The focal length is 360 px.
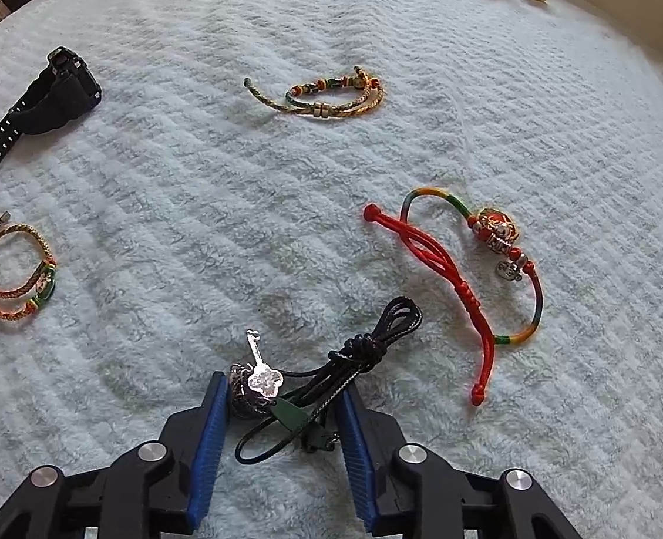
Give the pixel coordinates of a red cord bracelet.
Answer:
(461,266)

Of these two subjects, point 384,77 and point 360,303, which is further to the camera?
point 384,77

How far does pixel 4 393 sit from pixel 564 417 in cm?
23.1

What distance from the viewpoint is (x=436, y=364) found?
12.0 centimetres

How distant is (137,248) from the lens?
0.133 meters

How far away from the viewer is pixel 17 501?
4.1cm

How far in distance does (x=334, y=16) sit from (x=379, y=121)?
0.165 m

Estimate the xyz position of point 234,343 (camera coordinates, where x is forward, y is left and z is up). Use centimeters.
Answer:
(11.8, 3.3, -2.5)

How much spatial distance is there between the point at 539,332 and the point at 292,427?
106 mm

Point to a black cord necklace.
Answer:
(326, 377)

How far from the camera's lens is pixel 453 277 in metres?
0.126

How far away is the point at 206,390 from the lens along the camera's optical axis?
0.358ft

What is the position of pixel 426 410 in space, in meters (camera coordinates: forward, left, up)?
(0.113, -0.033, -0.047)

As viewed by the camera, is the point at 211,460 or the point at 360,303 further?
the point at 360,303

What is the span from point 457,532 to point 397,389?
64mm

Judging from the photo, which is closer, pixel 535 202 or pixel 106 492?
pixel 106 492

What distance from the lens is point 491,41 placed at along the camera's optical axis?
0.273 meters

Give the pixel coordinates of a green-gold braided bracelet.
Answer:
(326, 95)

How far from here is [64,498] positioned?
50 millimetres

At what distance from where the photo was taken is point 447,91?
8.10 inches
